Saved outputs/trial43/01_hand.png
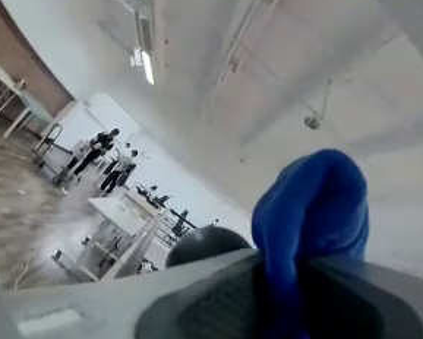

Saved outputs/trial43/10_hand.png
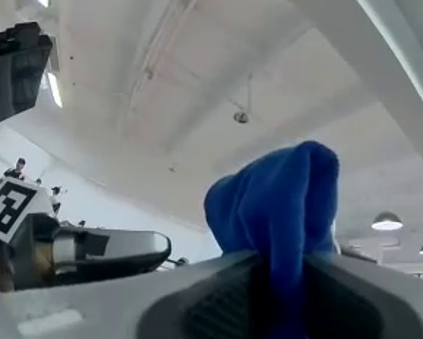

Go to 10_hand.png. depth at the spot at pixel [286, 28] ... 2.12 m
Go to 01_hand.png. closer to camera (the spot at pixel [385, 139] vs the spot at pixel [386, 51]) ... The spot at pixel [386, 51]
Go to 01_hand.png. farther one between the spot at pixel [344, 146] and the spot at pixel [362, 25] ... The spot at pixel [344, 146]
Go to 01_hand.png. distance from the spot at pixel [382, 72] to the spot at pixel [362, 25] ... 0.60 m
